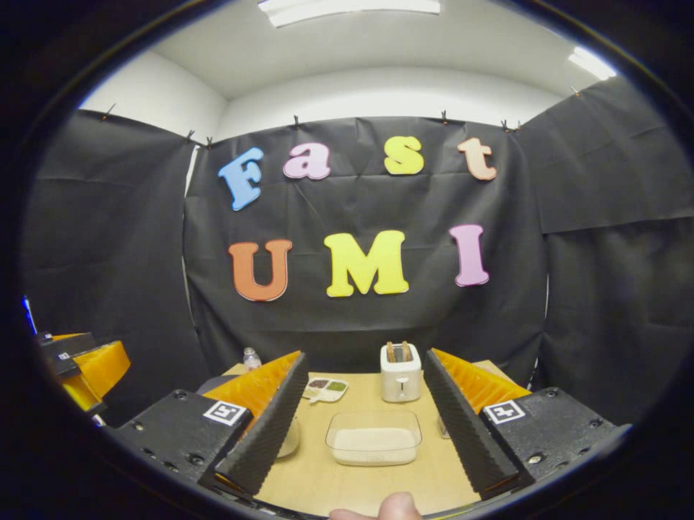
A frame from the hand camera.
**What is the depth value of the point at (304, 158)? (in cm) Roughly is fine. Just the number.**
107

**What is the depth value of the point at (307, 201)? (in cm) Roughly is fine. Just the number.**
107

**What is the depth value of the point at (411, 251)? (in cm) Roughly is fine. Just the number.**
103

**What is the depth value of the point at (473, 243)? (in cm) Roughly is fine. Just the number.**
98

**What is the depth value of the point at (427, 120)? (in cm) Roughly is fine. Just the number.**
107

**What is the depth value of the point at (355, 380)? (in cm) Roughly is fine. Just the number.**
81

